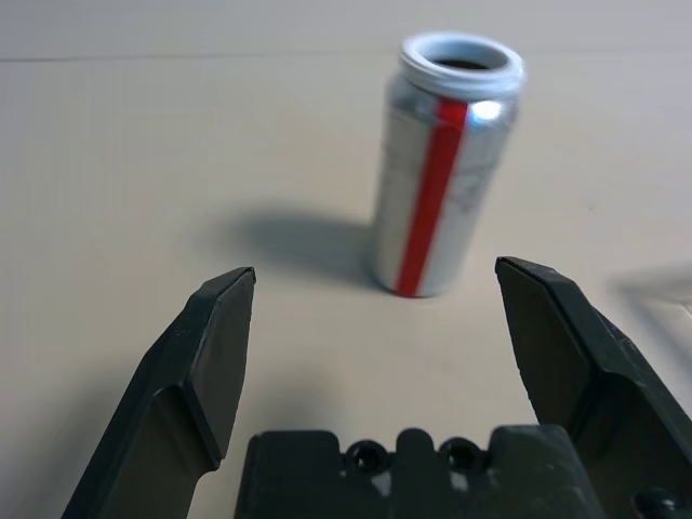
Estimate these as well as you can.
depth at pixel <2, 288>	8 inches.
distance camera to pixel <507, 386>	7 inches.
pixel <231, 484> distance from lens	6 inches.
